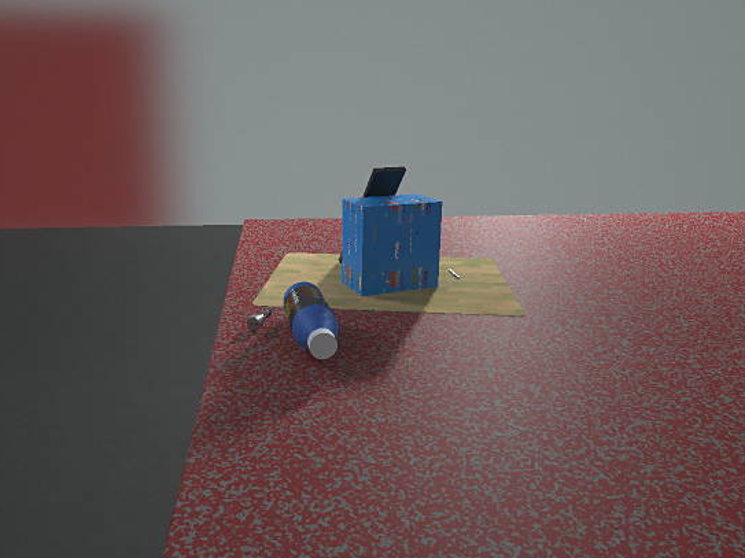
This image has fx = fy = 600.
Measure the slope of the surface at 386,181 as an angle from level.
roughly 52°

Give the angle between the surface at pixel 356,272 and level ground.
roughly 90°

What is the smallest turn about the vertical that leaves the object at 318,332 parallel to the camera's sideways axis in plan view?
roughly 75°

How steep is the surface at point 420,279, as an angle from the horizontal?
roughly 90°

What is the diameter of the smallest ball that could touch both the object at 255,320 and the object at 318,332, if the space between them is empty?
roughly 0.7 inches

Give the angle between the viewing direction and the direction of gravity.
roughly 73°

